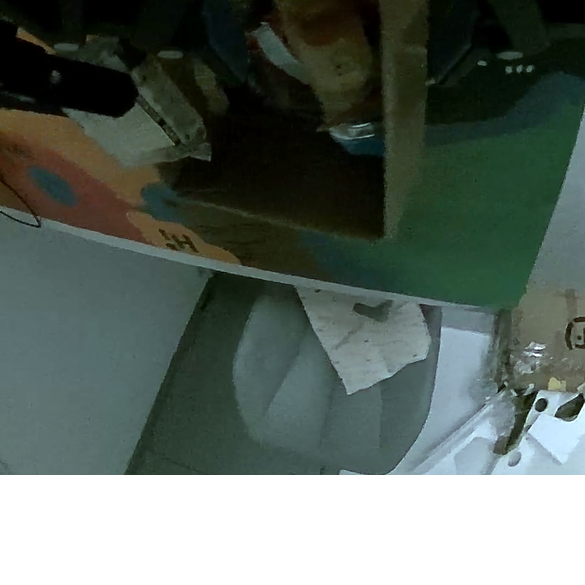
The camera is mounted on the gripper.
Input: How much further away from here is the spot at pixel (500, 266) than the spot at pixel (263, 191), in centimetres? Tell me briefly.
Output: It's 13.3 cm farther away.
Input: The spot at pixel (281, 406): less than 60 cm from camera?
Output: No
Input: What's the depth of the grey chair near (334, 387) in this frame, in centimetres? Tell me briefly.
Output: About 109.3 cm.
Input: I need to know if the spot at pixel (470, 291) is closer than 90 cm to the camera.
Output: Yes
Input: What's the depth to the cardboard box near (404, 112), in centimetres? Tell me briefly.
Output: The depth is 20.6 cm.
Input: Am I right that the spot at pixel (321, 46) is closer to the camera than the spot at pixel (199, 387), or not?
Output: Yes
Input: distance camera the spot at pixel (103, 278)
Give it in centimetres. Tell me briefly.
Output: About 161.9 cm.
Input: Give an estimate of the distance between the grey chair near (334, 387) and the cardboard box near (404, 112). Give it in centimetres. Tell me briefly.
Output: About 98.0 cm, straight-line.
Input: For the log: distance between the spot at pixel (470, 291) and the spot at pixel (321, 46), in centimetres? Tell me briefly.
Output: Around 35.7 cm, point to point.
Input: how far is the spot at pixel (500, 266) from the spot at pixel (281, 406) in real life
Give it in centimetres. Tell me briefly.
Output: The distance is about 79.8 cm.
